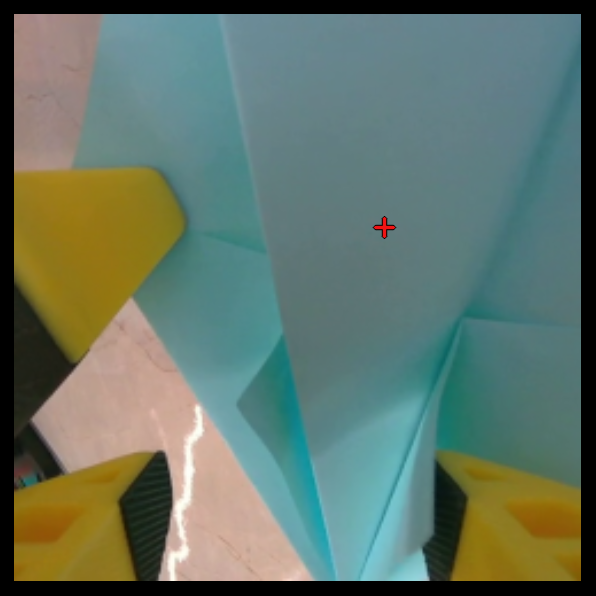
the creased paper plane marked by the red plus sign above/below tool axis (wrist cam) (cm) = up 5
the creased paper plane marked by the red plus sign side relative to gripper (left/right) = right
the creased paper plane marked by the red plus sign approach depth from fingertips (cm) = 1
